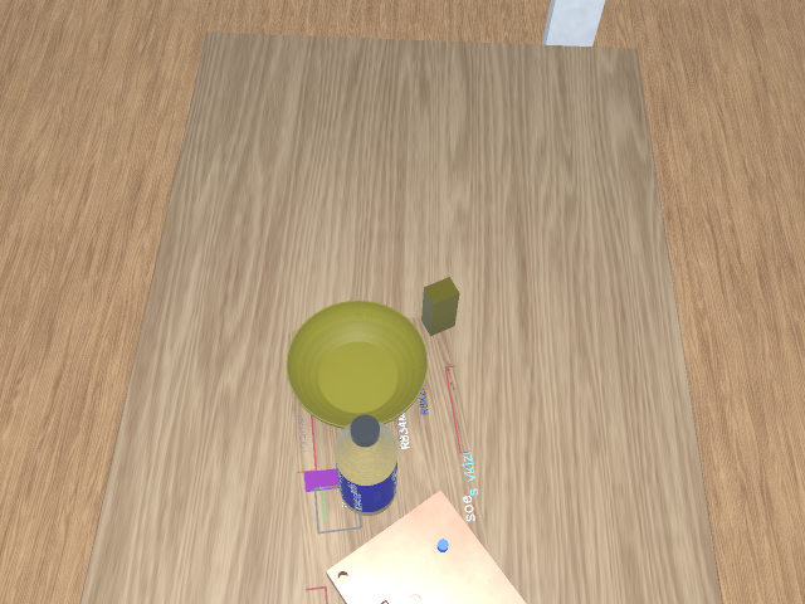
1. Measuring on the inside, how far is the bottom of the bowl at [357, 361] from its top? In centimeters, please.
4.3
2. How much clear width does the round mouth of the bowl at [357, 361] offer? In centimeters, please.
17.3
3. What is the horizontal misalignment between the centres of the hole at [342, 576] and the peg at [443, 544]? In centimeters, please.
11.6
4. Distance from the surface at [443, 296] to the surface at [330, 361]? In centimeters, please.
17.3
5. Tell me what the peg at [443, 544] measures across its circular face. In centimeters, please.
1.2
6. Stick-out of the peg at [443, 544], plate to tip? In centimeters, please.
1.2
